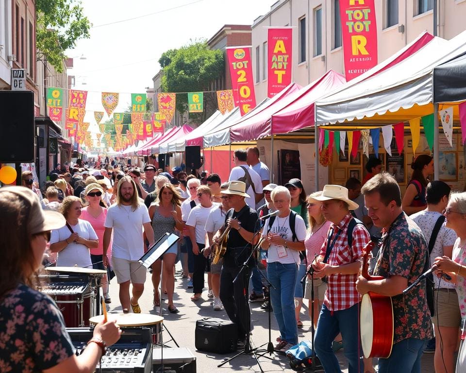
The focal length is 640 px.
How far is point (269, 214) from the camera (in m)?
7.391
